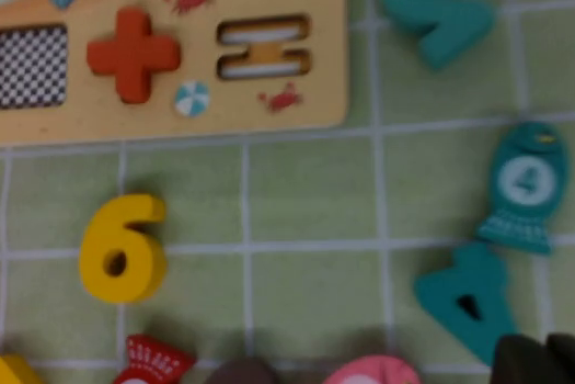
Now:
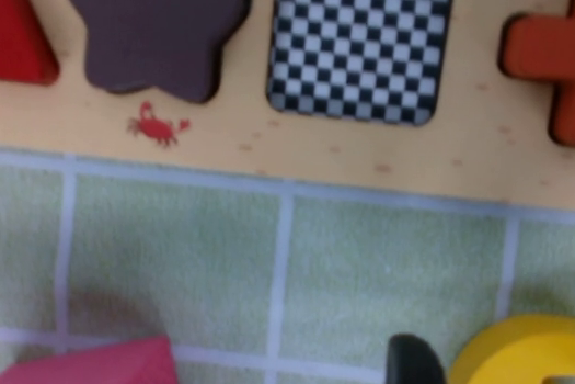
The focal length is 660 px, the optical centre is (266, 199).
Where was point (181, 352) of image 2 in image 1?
out of view
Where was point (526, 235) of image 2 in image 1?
[133, 161]
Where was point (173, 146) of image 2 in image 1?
out of view
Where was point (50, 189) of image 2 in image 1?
out of view
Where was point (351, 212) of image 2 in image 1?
[43, 163]
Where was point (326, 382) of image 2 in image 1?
[34, 261]
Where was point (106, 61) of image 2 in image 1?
out of view
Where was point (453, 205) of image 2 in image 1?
[95, 151]
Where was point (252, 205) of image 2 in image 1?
out of view
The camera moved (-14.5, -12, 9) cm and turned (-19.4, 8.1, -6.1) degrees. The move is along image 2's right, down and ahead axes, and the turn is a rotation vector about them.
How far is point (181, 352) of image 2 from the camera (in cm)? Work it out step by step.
Match in image 1: out of view, so can't triangulate
Depth ≈ 15.9 cm
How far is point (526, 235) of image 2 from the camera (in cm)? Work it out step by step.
Match in image 1: (133, 161)
Lens distortion: small
Corrected for the turn = (133, 161) rotated by (19.4, -8.1, 6.1) degrees = (34, -106)
Shift in x = 34 − 526 = -492 px
Pixels from centre = 34 − 266 = -232 px
Depth = (focal length × move right − pixels from centre × move ahead) ÷ shift = (660 × (-14.5) − (-232) × 9) ÷ (-492) = (-9570 − (-2088)) ÷ (-492) = -7482 ÷ (-492) = 15.2 cm
